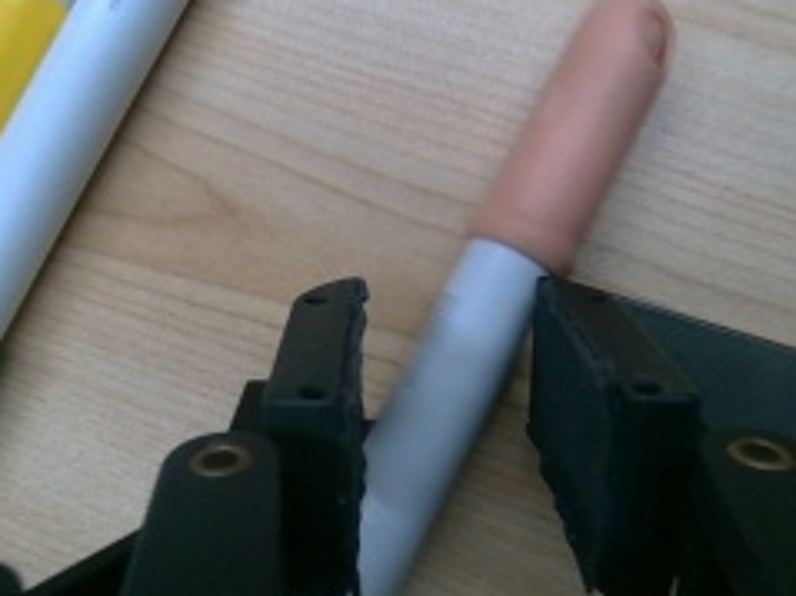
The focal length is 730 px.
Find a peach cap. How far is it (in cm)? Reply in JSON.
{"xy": [577, 138], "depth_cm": 11.4}
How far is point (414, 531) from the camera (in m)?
0.109
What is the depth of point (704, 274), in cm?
11.9
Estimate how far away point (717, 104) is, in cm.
12.2
